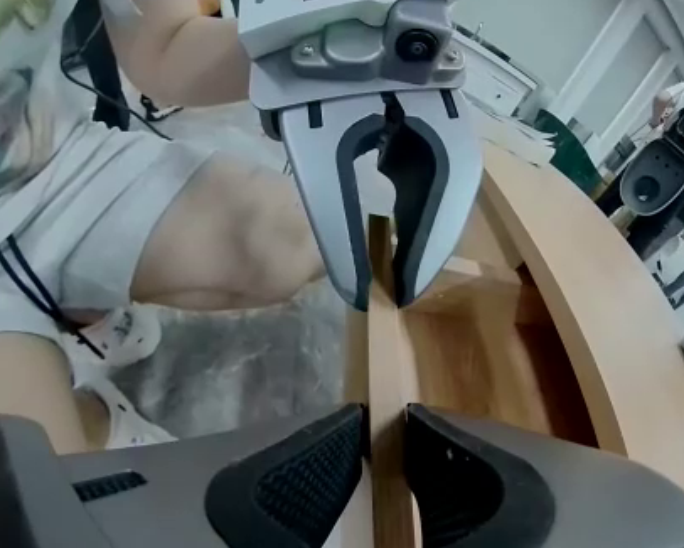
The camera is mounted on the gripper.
Input: Estimate how far from the lens point (x=551, y=127) is. I need it in cm.
Output: It's about 170.6 cm away.
Input: What's the depth to point (x=610, y=353) (cm)?
Output: Maybe 10.1 cm.
Input: I need to know: is point (x=568, y=233) over 10 cm from the camera? Write 1 for yes and 0 for no.
Output: 1
Input: What is the depth value of point (x=541, y=333) (cm)?
Output: Roughly 21.6 cm from the viewpoint.
Input: depth from camera for point (x=299, y=371)
I need it in cm.
Output: It's about 50.3 cm away.
Input: Looking at this photo, what's the depth of point (x=248, y=344) (cm)?
Output: 51.2 cm, roughly.
Input: What is the Euclidean distance between point (x=610, y=353) and point (x=248, y=344) (cm)?
Output: Somewhere around 55.5 cm.
